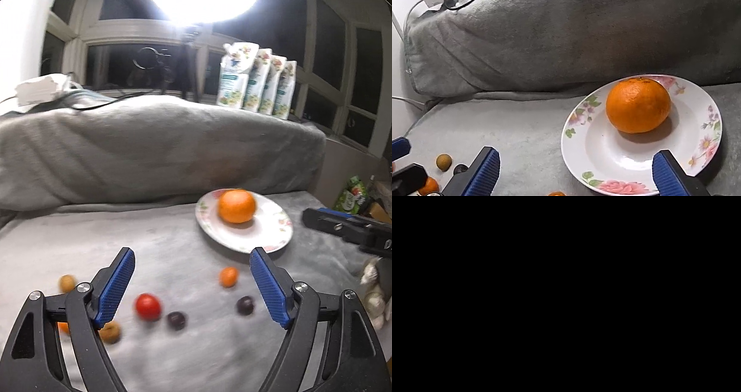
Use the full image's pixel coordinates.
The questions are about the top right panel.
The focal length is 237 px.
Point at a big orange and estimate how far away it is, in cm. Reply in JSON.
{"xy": [638, 106], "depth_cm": 23.3}
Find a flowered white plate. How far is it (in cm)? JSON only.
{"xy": [707, 150], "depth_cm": 19.4}
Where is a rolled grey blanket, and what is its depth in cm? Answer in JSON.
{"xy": [630, 9], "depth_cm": 26.5}
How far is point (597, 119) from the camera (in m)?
0.298
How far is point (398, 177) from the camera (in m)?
0.118
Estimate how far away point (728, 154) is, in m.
0.205
